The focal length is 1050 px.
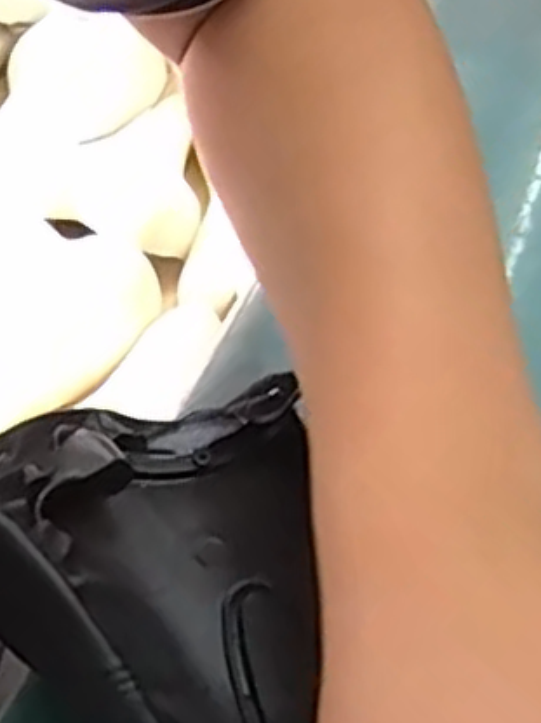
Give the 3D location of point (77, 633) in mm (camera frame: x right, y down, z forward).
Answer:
(-48, 67, 276)

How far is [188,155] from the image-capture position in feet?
3.09

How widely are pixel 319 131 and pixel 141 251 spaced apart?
55.0 cm

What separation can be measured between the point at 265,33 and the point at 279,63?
0.01m

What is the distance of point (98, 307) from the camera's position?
79.7cm

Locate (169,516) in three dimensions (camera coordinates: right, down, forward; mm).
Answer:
(-32, 48, 346)

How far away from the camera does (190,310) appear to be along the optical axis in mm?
840

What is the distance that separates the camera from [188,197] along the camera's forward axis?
2.938 ft

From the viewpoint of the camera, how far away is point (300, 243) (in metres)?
0.30

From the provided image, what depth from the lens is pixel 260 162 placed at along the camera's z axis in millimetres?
304

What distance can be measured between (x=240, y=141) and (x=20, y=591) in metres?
0.14

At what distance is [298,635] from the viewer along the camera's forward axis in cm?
32.4

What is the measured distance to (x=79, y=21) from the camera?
3.168 feet

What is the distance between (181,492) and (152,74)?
2.290 ft

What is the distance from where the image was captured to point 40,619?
0.940 ft

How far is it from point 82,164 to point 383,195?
652 millimetres

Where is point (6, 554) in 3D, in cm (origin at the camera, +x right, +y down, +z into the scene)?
(-6.9, 4.9, 28.5)
